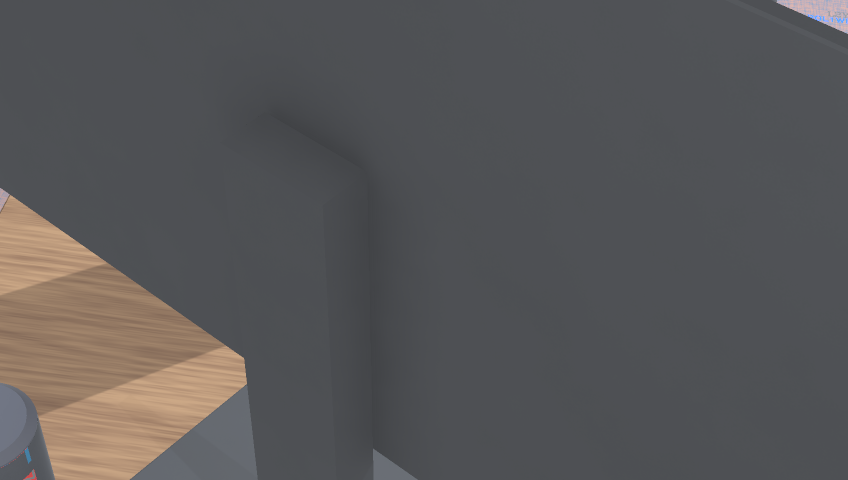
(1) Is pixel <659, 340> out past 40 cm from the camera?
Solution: yes
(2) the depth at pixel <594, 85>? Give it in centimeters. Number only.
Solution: 45.9
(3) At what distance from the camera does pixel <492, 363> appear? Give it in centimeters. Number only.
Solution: 58.2
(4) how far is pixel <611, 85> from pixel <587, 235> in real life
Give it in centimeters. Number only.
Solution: 6.6
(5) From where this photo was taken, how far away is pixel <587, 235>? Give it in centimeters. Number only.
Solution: 50.0
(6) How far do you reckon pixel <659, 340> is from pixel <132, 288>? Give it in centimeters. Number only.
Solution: 47.8
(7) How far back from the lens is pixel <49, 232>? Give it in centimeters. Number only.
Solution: 94.0
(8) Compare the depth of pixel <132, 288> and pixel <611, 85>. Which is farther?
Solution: pixel <132, 288>
